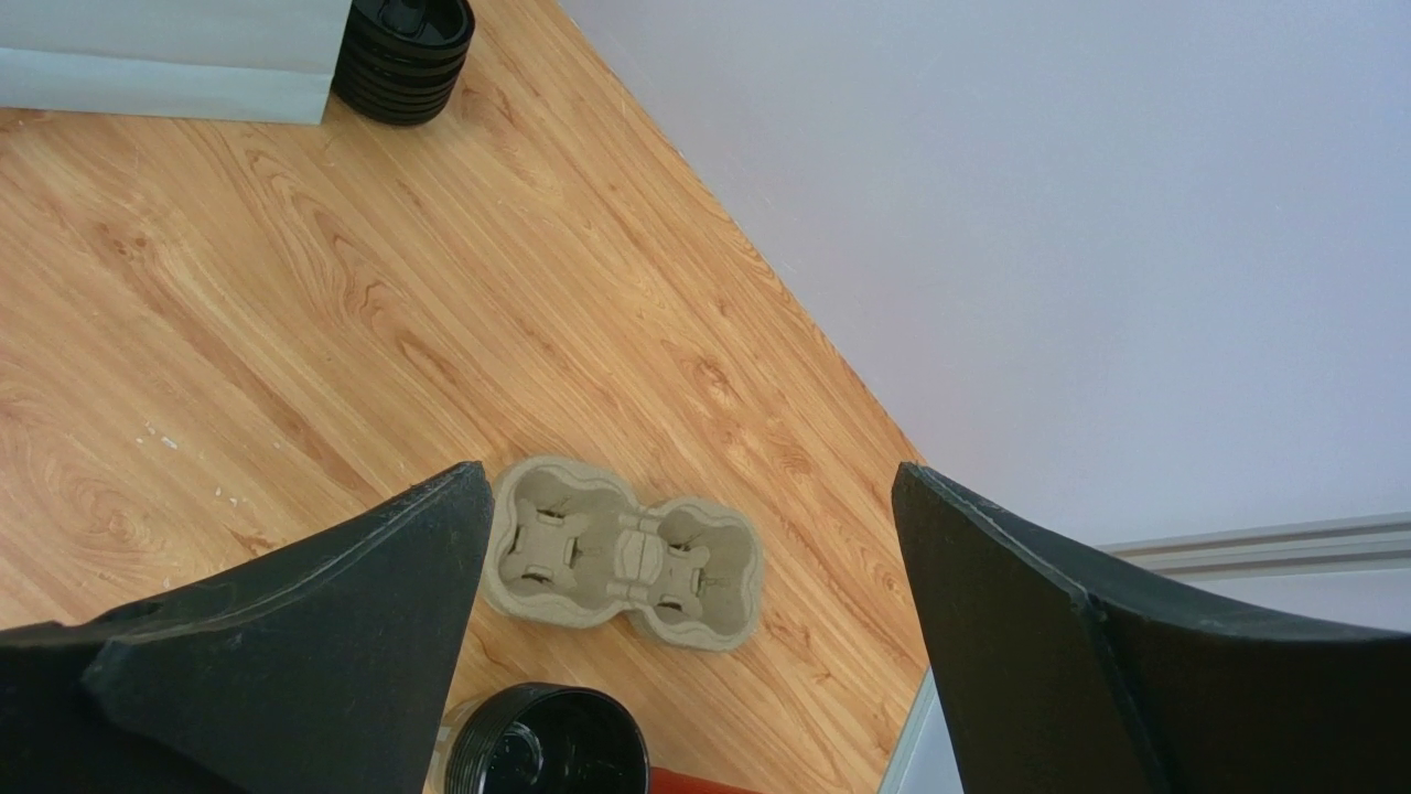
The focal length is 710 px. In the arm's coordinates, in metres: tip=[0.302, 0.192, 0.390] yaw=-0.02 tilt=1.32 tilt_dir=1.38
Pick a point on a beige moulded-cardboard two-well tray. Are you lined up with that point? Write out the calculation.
Beige moulded-cardboard two-well tray: pixel (626, 554)
Going straight down, the gripper lands at: (351, 612)
Offset right in the picture ≈ 0.155 m
Offset up in the picture ≈ 0.042 m
Picture right, in the arm's axes = (cos(yaw), sin(yaw)) = (cos(-0.02), sin(-0.02)) = (1.000, -0.020)
Picture up, in the arm's axes = (-sin(yaw), cos(yaw)) = (0.020, 1.000)
Move = offset right × picture right + offset up × picture up = 0.155 × (1.000, -0.020) + 0.042 × (0.020, 1.000) = (0.156, 0.039) m
Goal = tip + move = (0.302, 0.192) + (0.156, 0.039) = (0.458, 0.231) m
Distance to move = √(0.156² + 0.039²) = 0.161 m
Lined up (within 0.02 m)? 0.161 ≥ 0.02, so no
